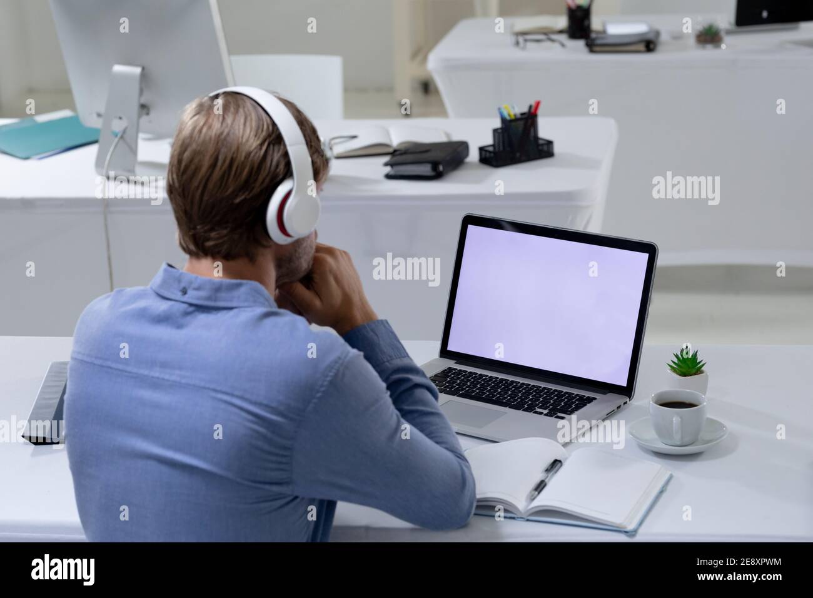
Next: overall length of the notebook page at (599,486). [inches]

7.3 inches

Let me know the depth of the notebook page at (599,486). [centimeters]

207.1 centimeters

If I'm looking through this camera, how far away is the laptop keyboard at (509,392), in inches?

93.2 inches

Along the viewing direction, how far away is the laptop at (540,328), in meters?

2.409 meters

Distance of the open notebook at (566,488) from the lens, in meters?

2.059 meters

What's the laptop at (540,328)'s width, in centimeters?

36.4 centimeters

